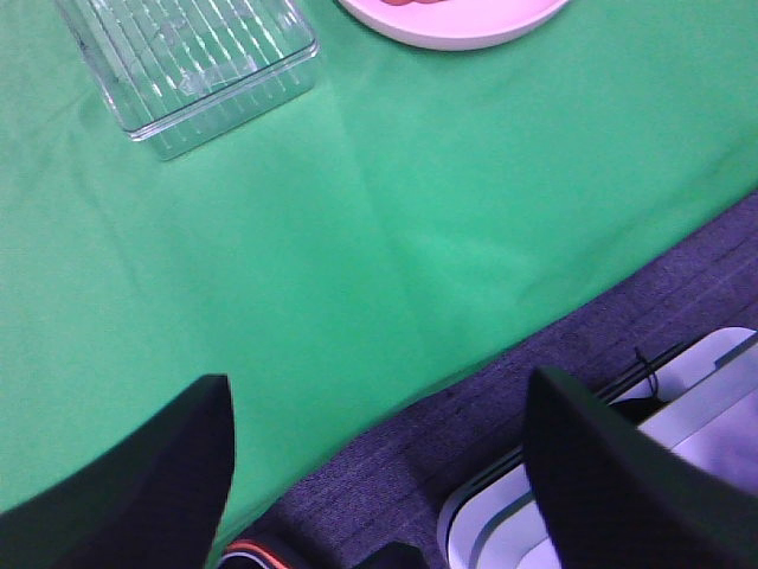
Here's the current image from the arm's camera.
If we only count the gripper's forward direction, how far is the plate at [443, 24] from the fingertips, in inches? Along the tool axis, the plate at [443, 24] sits beyond the tool tip by 12.9 in.
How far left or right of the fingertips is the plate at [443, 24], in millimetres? For the fingers to line up with the plate at [443, 24], the hand should shift 50 mm to the right.
